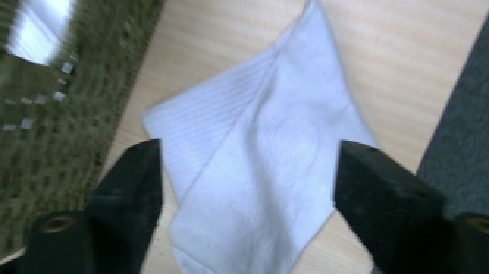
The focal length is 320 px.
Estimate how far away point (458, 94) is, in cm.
75.9
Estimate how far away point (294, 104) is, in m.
0.19
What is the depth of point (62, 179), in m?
0.16
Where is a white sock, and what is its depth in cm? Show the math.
Location: (250, 131)
Opposite edges: (171, 228), (352, 104)
Span in pixels = sqrt((352 - 171)^2 + (228 - 104)^2) = 219 px
Actual span: about 13.1 cm
Distance from the camera = focal length * actual span / span in pixels = 320 * 13.1 / 219 = 19.1 cm
